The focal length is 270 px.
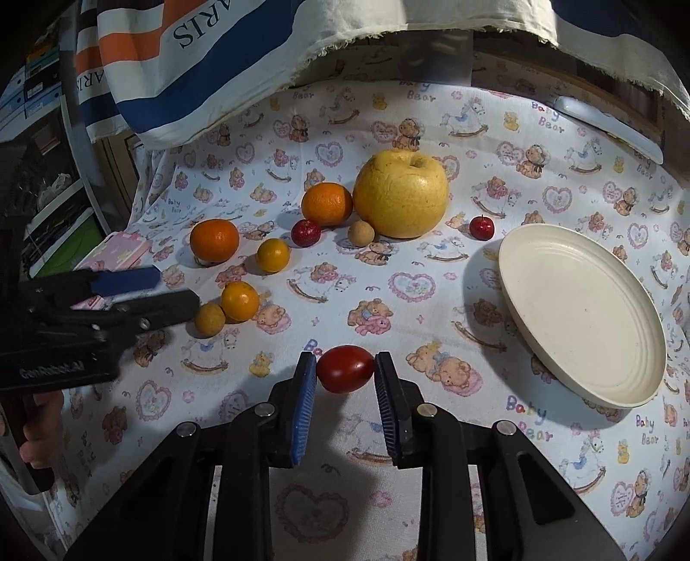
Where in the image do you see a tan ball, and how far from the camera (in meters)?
(361, 233), 0.226 meters

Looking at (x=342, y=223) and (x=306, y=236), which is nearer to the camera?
(x=306, y=236)

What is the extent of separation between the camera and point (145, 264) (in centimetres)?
26.3

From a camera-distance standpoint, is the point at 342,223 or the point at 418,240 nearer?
the point at 418,240

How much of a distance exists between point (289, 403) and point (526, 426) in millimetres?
135

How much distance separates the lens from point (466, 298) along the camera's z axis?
0.185 meters

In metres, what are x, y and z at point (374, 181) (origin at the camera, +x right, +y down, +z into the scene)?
(0.025, -0.091, 0.205)

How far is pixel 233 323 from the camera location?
0.609ft

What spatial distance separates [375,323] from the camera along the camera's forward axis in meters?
0.177

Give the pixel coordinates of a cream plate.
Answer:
(582, 311)

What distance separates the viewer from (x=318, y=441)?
0.124 m

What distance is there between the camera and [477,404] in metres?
0.129

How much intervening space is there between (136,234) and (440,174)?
435 mm

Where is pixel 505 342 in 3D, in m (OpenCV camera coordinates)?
(0.109, 0.035, 0.154)

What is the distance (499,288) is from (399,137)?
0.179m

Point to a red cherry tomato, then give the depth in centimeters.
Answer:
(345, 368), 11.8 centimeters

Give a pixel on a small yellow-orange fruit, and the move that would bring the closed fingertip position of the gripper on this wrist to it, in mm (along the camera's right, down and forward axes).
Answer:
[273, 255], offset (-60, -66, 81)

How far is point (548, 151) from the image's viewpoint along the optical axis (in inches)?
6.78

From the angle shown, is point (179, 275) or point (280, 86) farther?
point (179, 275)

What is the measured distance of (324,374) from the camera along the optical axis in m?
0.119

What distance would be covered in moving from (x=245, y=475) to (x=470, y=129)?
288mm

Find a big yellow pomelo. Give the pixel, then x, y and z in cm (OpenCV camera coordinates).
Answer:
[401, 199], at (4.5, -7.4, 20.1)
